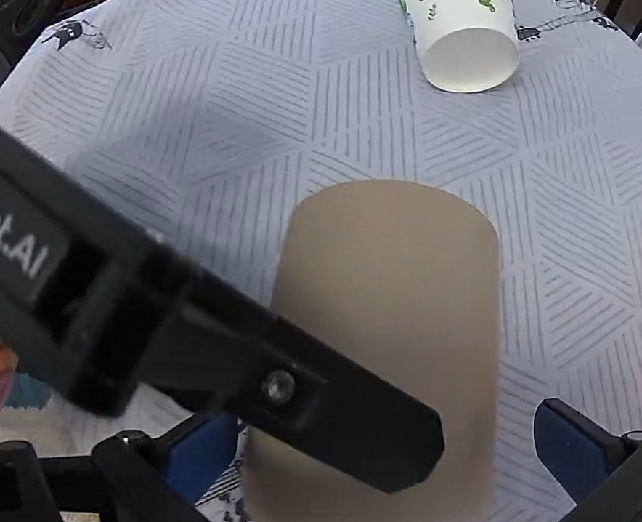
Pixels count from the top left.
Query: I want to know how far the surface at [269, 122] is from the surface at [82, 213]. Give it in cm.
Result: Roughly 21.7cm.
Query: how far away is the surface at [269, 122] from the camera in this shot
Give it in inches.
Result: The surface at [269, 122] sits about 10.6in away.
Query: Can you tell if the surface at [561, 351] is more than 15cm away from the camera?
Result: Yep
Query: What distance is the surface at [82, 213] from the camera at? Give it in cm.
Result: 6.1cm or so.
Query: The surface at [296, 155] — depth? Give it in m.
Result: I'd estimate 0.258m.
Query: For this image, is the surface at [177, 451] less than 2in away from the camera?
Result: Nope
